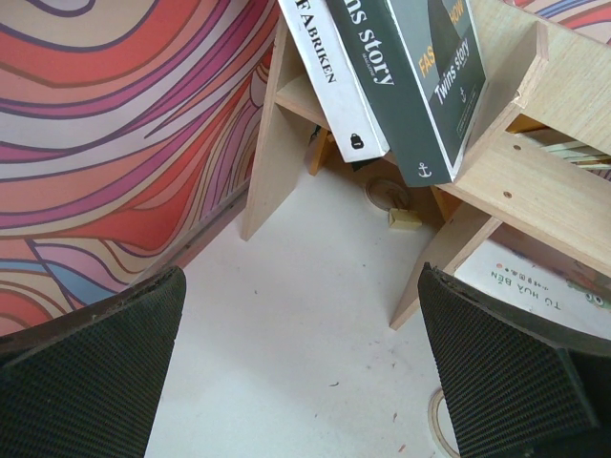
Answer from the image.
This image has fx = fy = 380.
I want to know how far the surface at (53, 422) is from the camera. Round it. Tell me briefly.
The surface at (53, 422) is at a depth of 3 in.
please estimate depth for the surface at (210, 327)
Round it. Answer in a sentence.
From the viewpoint of this photo, the surface at (210, 327) is 18 in away.
Estimate the distance between the camera and the surface at (595, 281). Round it. Answer in a sentence.
Relative to the camera, the surface at (595, 281) sits at a depth of 18 in.
Of the surface at (473, 311) and the surface at (374, 115), which lies nearer to the camera? Answer in a sentence.
From the camera's viewpoint, the closer of the surface at (473, 311) and the surface at (374, 115) is the surface at (473, 311).
what is distance of the surface at (546, 288) to the camera
Round it. Answer in a sentence.
The surface at (546, 288) lies at roughly 17 in from the camera.
how far away is the surface at (270, 415) from the camera in this shot
Round it. Answer in a sentence.
Seen from the camera, the surface at (270, 415) lies at a depth of 16 in.
how far the surface at (374, 115) from the surface at (546, 288)
Round it. Answer in a sentence.
As the crow flies, the surface at (374, 115) to the surface at (546, 288) is 13 in.
